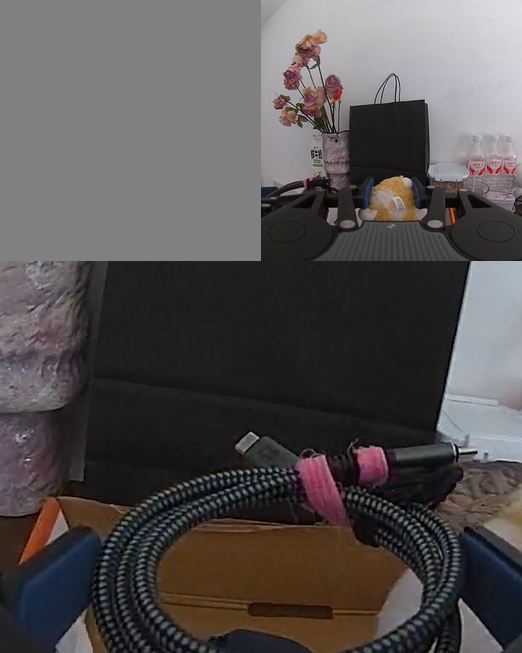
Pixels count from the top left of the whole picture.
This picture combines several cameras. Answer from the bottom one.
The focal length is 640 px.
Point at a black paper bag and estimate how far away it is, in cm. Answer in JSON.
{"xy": [286, 292], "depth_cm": 44.3}
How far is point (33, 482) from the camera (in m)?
0.480
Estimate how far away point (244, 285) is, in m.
0.440
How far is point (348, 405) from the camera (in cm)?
46.0
